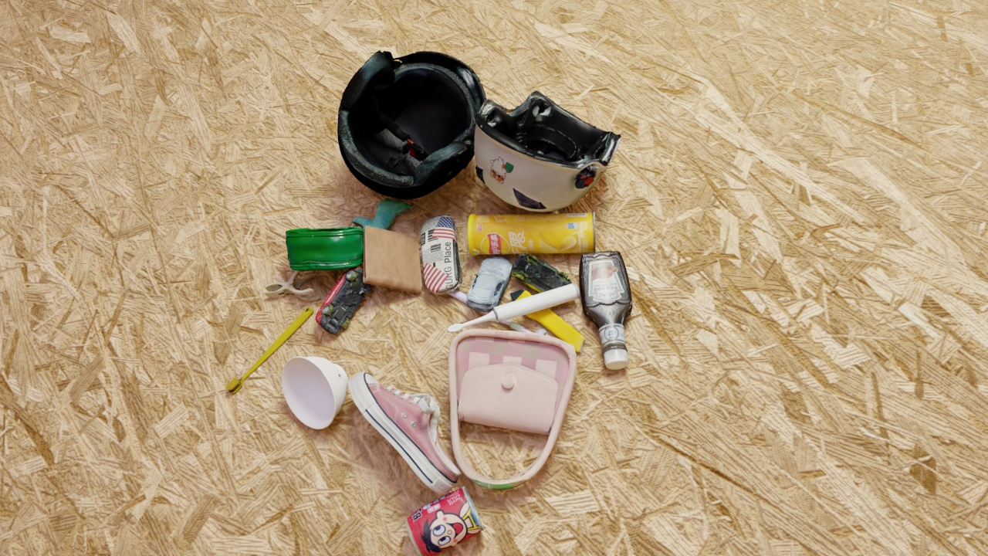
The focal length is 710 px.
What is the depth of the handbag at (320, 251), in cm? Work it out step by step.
Opposite edges: (287, 250), (363, 247)
Actual size across the line of sight ≈ 13.2 cm
Apparent size = √((363 - 287)² + (250 - 247)²) = 76 px
Depth = focal length × actual size / apparent size = 710 × 13.2 / 76 = 123.3 cm
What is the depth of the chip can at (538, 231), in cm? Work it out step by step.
Opposite edges: (466, 235), (594, 233)
Actual size across the line of sight ≈ 21.6 cm
Apparent size = √((594 - 466)² + (235 - 233)²) = 128 px
Depth = focal length × actual size / apparent size = 710 × 21.6 / 128 = 119.8 cm
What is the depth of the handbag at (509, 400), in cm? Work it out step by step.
Opposite edges: (512, 331), (512, 488)
Actual size across the line of sight ≈ 23.3 cm
Apparent size = 488 - 331 = 157 px
Depth = focal length × actual size / apparent size = 710 × 23.3 / 157 = 105.4 cm
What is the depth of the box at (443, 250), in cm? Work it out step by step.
Opposite edges: (435, 217), (444, 294)
Actual size across the line of sight ≈ 13.4 cm
Apparent size = √((444 - 435)² + (294 - 217)²) = 78 px
Depth = focal length × actual size / apparent size = 710 × 13.4 / 78 = 122.0 cm
